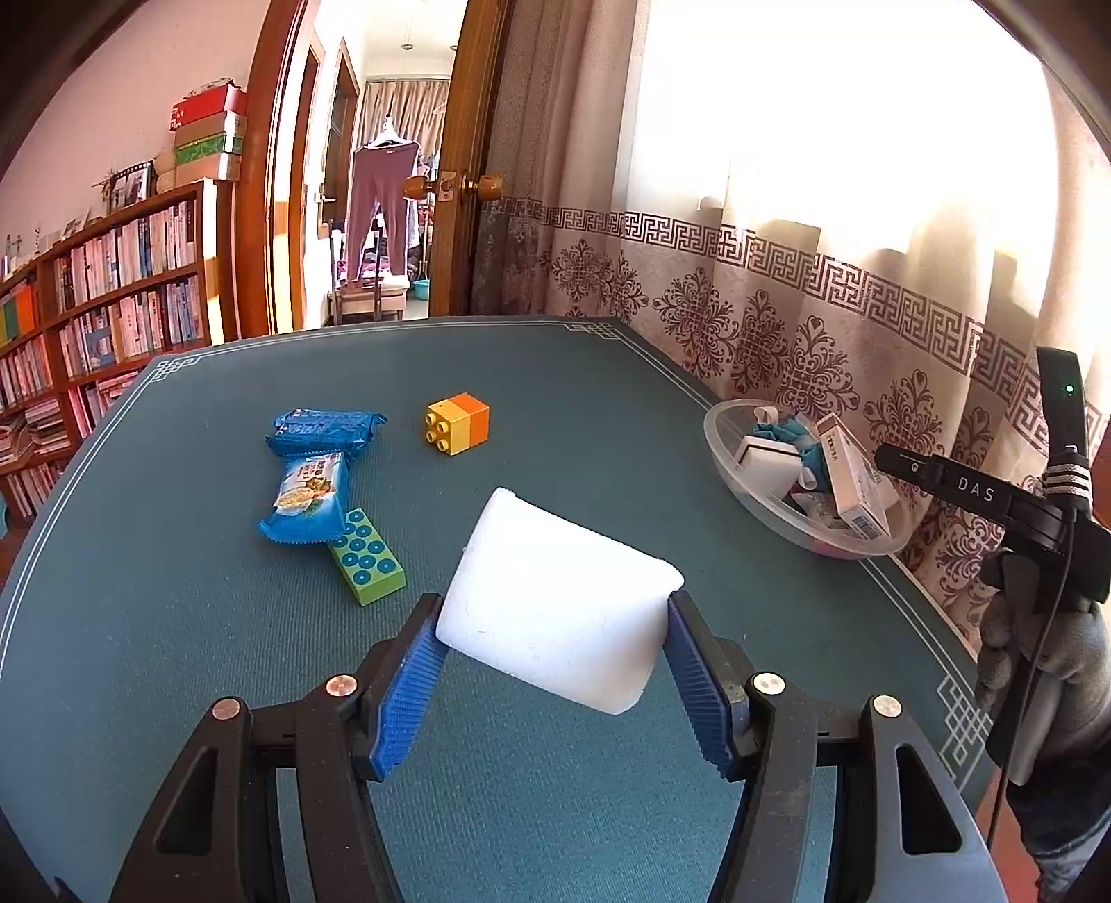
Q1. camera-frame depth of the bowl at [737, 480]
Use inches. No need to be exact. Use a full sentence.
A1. The bowl at [737, 480] lies at roughly 12 inches from the camera.

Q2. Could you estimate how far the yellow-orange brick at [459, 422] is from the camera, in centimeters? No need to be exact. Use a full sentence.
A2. The yellow-orange brick at [459, 422] is at a depth of 31 centimeters.

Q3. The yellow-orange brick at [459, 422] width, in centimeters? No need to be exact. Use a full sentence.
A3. From the image, the width of the yellow-orange brick at [459, 422] is estimated at 5 centimeters.

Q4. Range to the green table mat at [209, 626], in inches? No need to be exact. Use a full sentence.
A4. From the viewpoint of this photo, the green table mat at [209, 626] is 7 inches away.

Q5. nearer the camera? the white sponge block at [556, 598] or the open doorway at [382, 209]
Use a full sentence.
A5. Comparing how far the white sponge block at [556, 598] and the open doorway at [382, 209] are from the camera, the nearer is the white sponge block.

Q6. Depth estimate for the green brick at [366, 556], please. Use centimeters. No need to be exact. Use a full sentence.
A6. In this image, the depth of the green brick at [366, 556] is roughly 22 centimeters.

